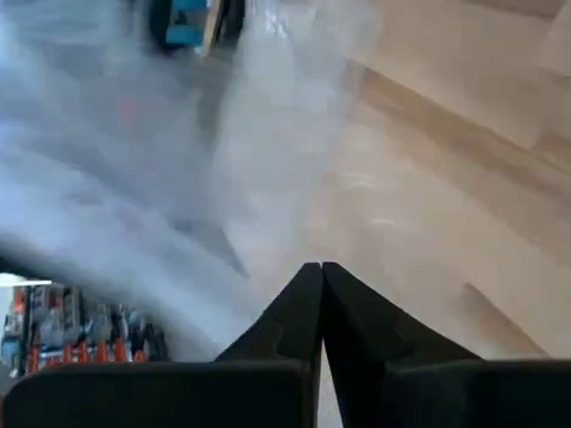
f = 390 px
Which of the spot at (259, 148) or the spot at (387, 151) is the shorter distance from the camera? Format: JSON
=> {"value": "spot at (387, 151)"}
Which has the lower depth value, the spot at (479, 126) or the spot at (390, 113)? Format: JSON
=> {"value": "spot at (479, 126)"}
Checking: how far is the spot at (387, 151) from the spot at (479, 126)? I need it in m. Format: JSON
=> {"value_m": 0.084}
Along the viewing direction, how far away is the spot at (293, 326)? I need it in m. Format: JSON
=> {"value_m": 0.067}
